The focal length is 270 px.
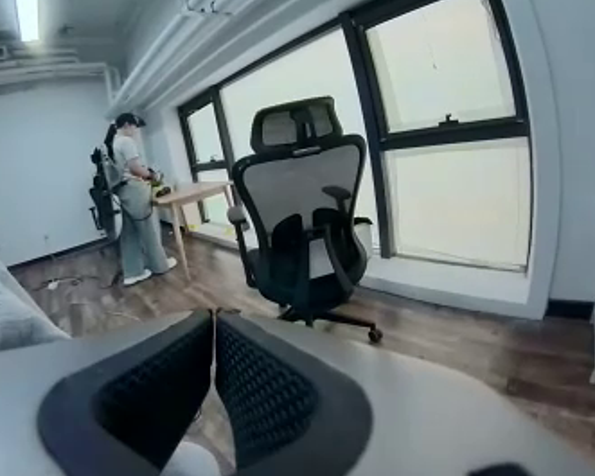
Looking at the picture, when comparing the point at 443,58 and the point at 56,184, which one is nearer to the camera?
the point at 443,58

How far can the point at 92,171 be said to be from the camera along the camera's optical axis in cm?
324.3

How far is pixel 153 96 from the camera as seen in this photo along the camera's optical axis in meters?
2.894

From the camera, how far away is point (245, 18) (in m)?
1.636

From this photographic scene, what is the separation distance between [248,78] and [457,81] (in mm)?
1786

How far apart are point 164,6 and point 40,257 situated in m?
3.858

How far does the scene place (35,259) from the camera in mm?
2812

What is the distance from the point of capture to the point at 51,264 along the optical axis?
2.811 metres

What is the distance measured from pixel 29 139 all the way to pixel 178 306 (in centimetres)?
341.8

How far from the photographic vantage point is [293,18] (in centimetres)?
144.1

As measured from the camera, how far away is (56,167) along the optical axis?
9.297 feet

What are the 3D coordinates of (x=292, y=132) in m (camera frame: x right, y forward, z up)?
(-0.007, 0.907, 0.363)

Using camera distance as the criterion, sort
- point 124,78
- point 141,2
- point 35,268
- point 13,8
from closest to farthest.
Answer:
point 13,8 → point 141,2 → point 35,268 → point 124,78

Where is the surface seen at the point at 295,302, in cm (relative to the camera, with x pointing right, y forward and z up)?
(-0.3, 115.8, -26.5)

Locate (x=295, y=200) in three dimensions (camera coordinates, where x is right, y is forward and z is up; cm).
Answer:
(-0.4, 105.3, 14.2)

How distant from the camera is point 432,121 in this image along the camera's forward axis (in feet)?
5.123

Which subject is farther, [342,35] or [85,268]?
[85,268]

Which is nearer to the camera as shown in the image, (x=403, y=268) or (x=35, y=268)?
(x=403, y=268)

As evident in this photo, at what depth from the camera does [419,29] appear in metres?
1.326

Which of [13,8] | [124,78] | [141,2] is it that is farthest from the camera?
[124,78]

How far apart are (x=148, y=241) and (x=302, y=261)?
176.1cm

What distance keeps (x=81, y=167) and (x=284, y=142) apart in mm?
3866

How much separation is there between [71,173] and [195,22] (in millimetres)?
3151
